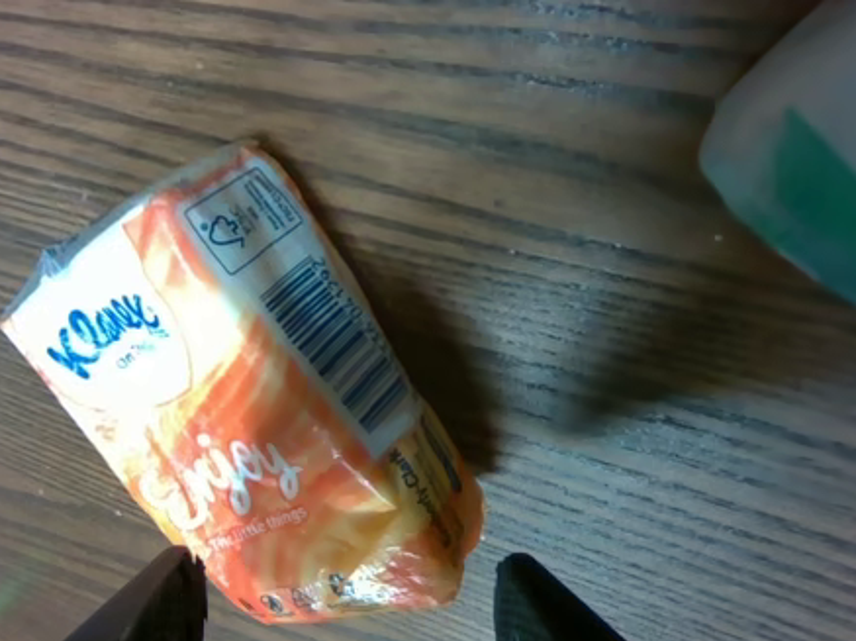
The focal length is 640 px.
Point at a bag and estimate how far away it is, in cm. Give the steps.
Position in the image: (189, 324)
Edges: (118, 208), (372, 611)
Size in the image = √((372 - 118)² + (611 - 208)²) = 476 px
Actual size ≈ 7.3 cm
Distance from the camera = focal length × actual size / size in the image = 640 × 7.3 / 476 = 9.8 cm
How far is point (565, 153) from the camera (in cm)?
8.2
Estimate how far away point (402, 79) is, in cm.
8.5
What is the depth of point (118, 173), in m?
0.114
